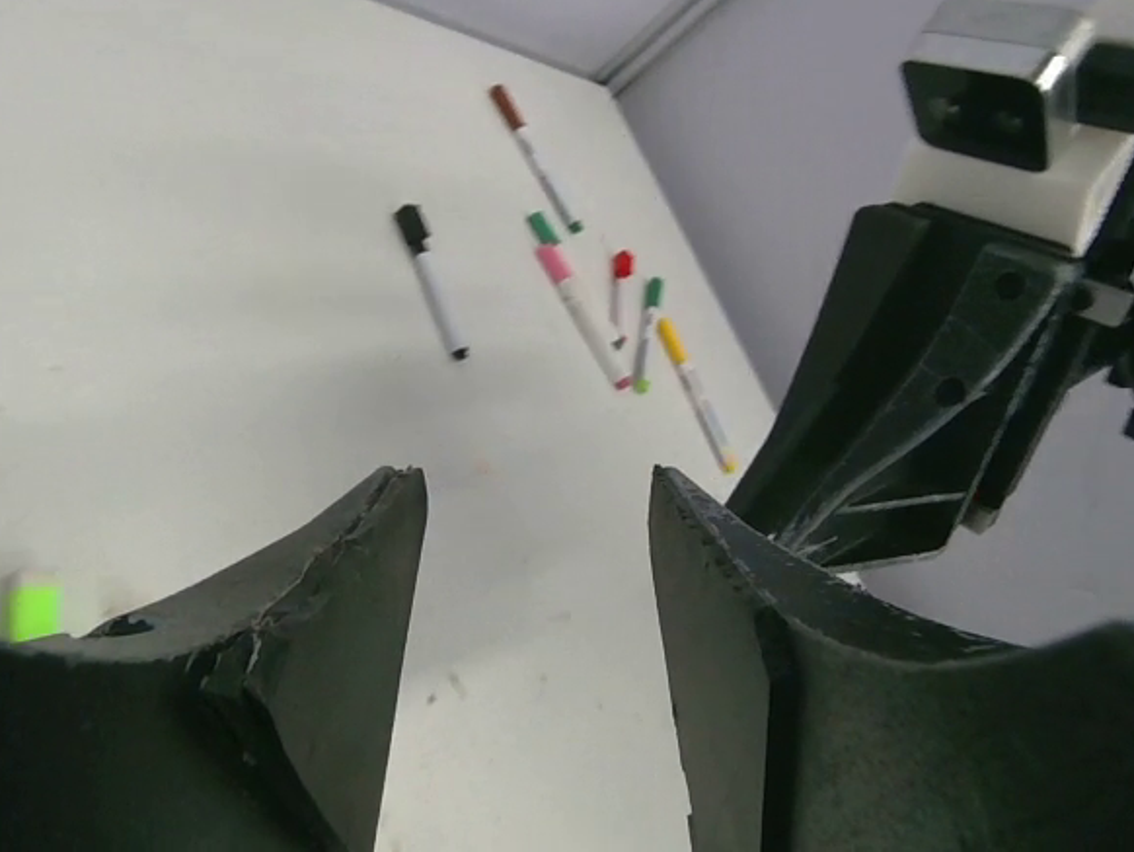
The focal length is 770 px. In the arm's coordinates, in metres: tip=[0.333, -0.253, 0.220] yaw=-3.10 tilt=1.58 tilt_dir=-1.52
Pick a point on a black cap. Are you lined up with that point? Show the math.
Black cap: at (408, 217)
Spot straight below the gripper: (144, 717)
Error right in the image ≈ 0.051 m
Error up in the image ≈ 0.304 m
Image right, in the arm's axes = (cos(yaw), sin(yaw)) = (cos(-3.10), sin(-3.10)) = (-0.999, -0.042)
Image up, in the arm's axes = (-sin(yaw), cos(yaw)) = (0.042, -0.999)
Move = error right * image right + error up * image up = 0.051 * (-0.999, -0.042) + 0.304 * (0.042, -0.999) = (-0.038, -0.306) m
New position = tip + move = (0.333, -0.253) + (-0.038, -0.306) = (0.295, -0.559) m
Distance to move = sqrt((-0.038)^2 + (-0.306)^2) = 0.308 m
Lined up (within 0.02 m)? 0.308 >= 0.02, so no
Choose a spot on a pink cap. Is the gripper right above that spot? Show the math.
Pink cap: at (552, 258)
Spot straight below the gripper: (144, 717)
Error right in the image ≈ 0.172 m
Error up in the image ≈ 0.365 m
Image right, in the arm's axes = (cos(yaw), sin(yaw)) = (cos(-3.10), sin(-3.10)) = (-0.999, -0.042)
Image up, in the arm's axes = (-sin(yaw), cos(yaw)) = (0.042, -0.999)
Move = error right * image right + error up * image up = 0.172 * (-0.999, -0.042) + 0.365 * (0.042, -0.999) = (-0.156, -0.372) m
New position = tip + move = (0.333, -0.253) + (-0.156, -0.372) = (0.177, -0.625) m
Distance to move = sqrt((-0.156)^2 + (-0.372)^2) = 0.403 m
Lined up (within 0.02 m)? 0.403 >= 0.02, so no
